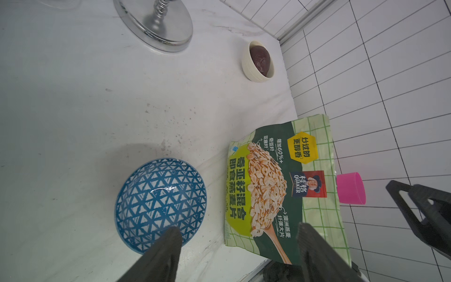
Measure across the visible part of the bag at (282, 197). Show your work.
Real size ≈ 18.6 cm
Edges: (225, 206), (336, 189)
Apparent size = √((336 − 225)² + (206 − 189)²) = 112 px
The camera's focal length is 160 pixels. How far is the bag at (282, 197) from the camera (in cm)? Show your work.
Distance = focal length × real size ÷ apparent size = 160 × 18.6 ÷ 112 = 26.6 cm
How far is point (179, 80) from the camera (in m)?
0.334
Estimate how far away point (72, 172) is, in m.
0.203
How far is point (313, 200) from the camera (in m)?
0.231
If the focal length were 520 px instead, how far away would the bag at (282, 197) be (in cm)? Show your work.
Distance = focal length × real size ÷ apparent size = 520 × 18.6 ÷ 112 = 86.4 cm
